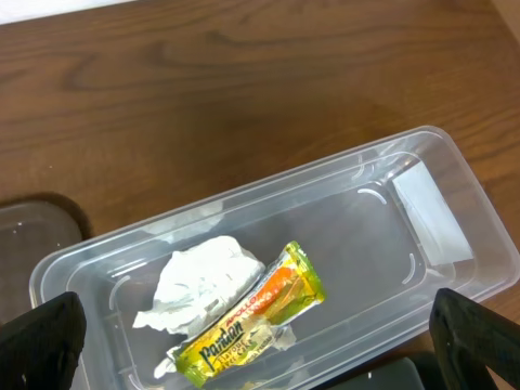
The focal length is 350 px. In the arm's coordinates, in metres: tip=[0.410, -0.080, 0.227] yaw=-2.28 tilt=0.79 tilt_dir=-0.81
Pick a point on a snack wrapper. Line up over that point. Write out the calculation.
Snack wrapper: at (248, 319)
Going straight down, the gripper lands at: (226, 323)
Error right in the image ≈ 0.017 m
Error up in the image ≈ 0.003 m
Image right, in the arm's axes = (cos(yaw), sin(yaw)) = (cos(-2.28), sin(-2.28)) = (-0.651, -0.759)
Image up, in the arm's axes = (-sin(yaw), cos(yaw)) = (0.759, -0.651)
Move = error right × image right + error up × image up = 0.017 × (-0.651, -0.759) + 0.003 × (0.759, -0.651) = (-0.009, -0.015) m
Target = tip + move = (0.410, -0.080) + (-0.009, -0.015) = (0.401, -0.095) m
Distance to move = √((-0.009)² + (-0.015)²) = 0.017 m
Already lined up (within 0.02 m)? 0.017 < 0.02, so yes
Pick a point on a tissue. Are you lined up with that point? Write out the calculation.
Tissue: at (200, 283)
Going straight down, the gripper lands at: (226, 323)
Error right in the image ≈ -0.022 m
Error up in the image ≈ 0.030 m
Image right, in the arm's axes = (cos(yaw), sin(yaw)) = (cos(-2.28), sin(-2.28)) = (-0.651, -0.759)
Image up, in the arm's axes = (-sin(yaw), cos(yaw)) = (0.759, -0.651)
Move = error right × image right + error up × image up = -0.022 × (-0.651, -0.759) + 0.030 × (0.759, -0.651) = (0.037, -0.003) m
Target = tip + move = (0.410, -0.080) + (0.037, -0.003) = (0.447, -0.083) m
Distance to move = √(0.037² + (-0.003)²) = 0.037 m
Lined up (within 0.02 m)? 0.037 ≥ 0.02, so no
